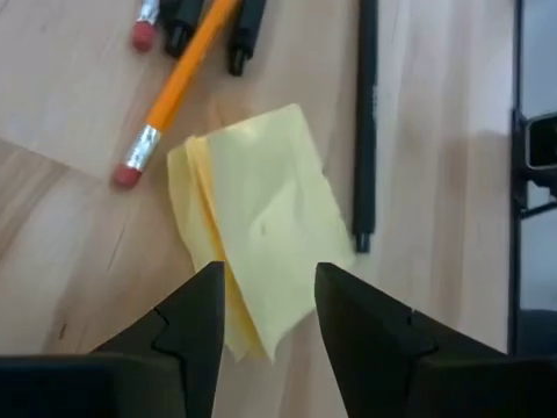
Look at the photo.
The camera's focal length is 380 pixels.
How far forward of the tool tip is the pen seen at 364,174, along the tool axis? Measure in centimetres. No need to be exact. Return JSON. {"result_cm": 8}
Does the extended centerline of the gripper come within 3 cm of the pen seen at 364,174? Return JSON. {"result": false}
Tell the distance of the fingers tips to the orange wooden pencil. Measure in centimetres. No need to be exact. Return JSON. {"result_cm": 5}
